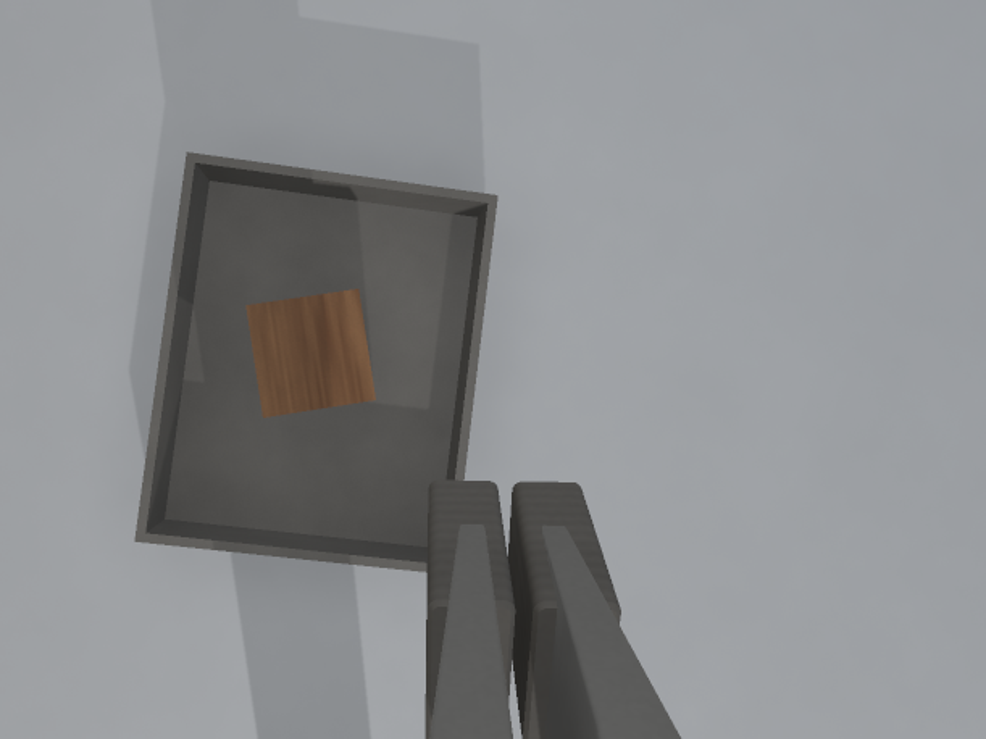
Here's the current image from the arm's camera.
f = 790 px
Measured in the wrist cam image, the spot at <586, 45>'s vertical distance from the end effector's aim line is 55 mm up.
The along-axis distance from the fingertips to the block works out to 231 mm.
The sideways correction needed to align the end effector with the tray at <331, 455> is 59 mm left.
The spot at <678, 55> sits 381 mm from the gripper's fingertips.
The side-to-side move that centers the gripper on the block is 62 mm left.
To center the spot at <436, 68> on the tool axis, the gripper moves 7 mm left and 44 mm up.
